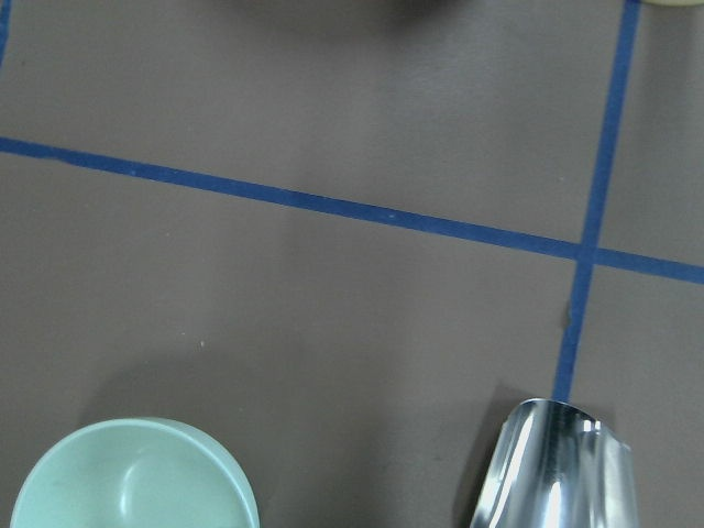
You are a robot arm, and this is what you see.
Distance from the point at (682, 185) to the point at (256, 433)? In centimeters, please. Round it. 30 centimeters.
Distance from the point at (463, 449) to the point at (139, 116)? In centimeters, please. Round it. 29 centimeters.
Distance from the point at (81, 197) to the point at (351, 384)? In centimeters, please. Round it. 21 centimeters.
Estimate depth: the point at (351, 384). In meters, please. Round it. 0.31 meters.
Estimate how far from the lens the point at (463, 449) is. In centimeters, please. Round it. 31 centimeters.
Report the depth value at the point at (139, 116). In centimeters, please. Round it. 33 centimeters.
